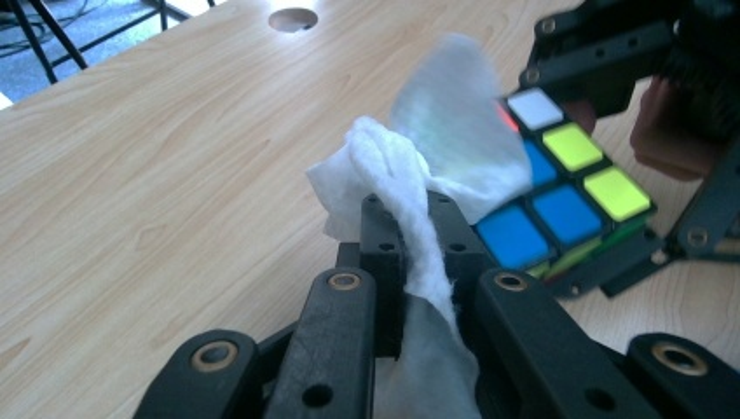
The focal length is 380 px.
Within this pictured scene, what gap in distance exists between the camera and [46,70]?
3.525 feet

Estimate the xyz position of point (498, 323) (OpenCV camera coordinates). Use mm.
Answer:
(21, 19, 62)

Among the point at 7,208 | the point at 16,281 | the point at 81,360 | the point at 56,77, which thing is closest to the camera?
the point at 81,360

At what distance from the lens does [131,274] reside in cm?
21.3

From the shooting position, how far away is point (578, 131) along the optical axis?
0.393ft

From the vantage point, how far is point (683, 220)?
0.114m

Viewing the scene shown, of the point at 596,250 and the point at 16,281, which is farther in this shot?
the point at 16,281

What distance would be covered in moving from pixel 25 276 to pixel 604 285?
0.931 feet

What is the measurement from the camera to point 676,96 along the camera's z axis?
16.2cm

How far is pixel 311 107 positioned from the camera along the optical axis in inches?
11.82

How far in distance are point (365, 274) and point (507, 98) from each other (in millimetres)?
94

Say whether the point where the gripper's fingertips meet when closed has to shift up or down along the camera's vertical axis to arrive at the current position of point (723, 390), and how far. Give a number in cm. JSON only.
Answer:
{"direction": "down", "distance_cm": 1.6}

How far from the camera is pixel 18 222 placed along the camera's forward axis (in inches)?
9.14

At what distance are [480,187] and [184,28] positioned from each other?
381mm

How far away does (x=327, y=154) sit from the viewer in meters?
0.270

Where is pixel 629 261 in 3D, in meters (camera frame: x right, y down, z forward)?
(0.079, 0.016, 0.115)

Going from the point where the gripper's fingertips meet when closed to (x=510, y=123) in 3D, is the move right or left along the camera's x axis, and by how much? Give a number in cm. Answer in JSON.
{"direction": "right", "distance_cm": 3.3}

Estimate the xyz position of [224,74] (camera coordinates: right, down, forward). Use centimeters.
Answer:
(-12.5, -11.7, 32.4)

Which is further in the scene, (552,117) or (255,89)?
(255,89)

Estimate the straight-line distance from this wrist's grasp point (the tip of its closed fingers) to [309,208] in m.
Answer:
0.138

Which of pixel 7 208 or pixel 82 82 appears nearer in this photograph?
pixel 7 208

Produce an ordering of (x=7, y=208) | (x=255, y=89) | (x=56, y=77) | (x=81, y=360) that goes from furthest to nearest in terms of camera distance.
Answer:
(x=56, y=77), (x=255, y=89), (x=7, y=208), (x=81, y=360)

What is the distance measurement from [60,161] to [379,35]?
281 mm

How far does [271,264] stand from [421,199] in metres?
0.148

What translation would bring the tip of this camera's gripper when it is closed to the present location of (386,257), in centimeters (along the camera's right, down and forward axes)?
(-0.6, 0.2, -3.5)

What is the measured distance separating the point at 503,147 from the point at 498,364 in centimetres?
5.7

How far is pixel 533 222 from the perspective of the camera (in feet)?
0.352
